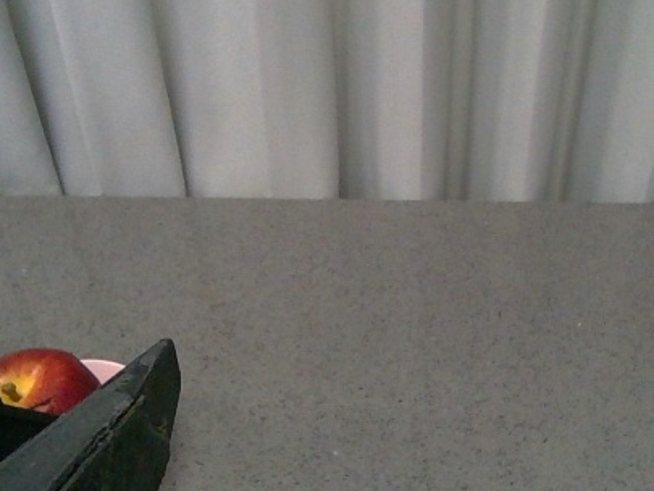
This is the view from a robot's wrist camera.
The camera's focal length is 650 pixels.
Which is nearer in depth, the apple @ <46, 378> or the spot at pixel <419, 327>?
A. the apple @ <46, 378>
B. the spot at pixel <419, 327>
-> A
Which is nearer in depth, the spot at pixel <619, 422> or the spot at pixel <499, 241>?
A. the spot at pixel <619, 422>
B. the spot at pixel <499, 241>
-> A
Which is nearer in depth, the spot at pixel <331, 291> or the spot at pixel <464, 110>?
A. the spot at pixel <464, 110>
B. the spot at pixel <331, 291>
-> B
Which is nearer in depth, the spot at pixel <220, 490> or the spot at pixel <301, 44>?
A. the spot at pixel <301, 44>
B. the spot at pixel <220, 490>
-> B
